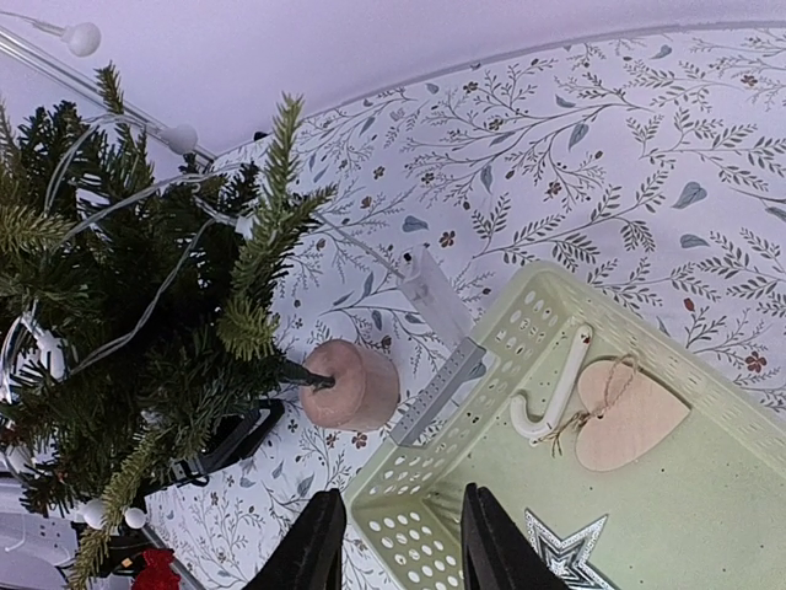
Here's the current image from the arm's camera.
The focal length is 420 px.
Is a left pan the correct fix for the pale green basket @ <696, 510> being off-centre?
no
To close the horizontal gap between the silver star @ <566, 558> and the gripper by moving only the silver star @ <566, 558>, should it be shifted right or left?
left
